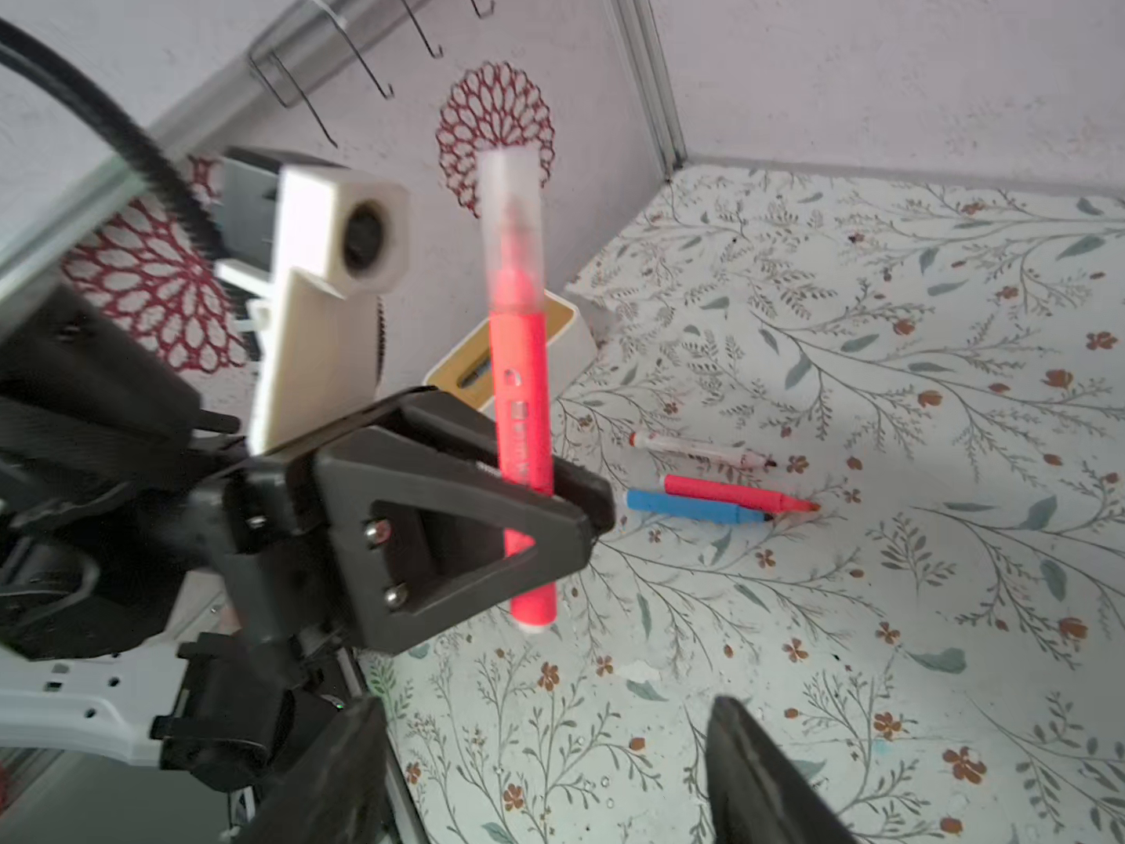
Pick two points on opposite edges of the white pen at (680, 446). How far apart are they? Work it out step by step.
True size ≈ 12.1 cm
Opposite edges: (630, 436), (769, 465)
Size in pixels = √((769 - 630)² + (465 - 436)²) = 142 px
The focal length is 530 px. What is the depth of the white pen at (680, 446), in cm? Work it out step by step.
Depth = focal length × true size / size in pixels = 530 × 12.1 / 142 = 45.2 cm
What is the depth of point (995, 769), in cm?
27.1
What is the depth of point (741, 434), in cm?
45.6
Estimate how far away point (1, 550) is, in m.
0.22
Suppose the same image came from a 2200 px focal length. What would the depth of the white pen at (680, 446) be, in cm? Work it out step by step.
Depth = focal length × true size / size in pixels = 2200 × 12.1 / 142 = 187.5 cm
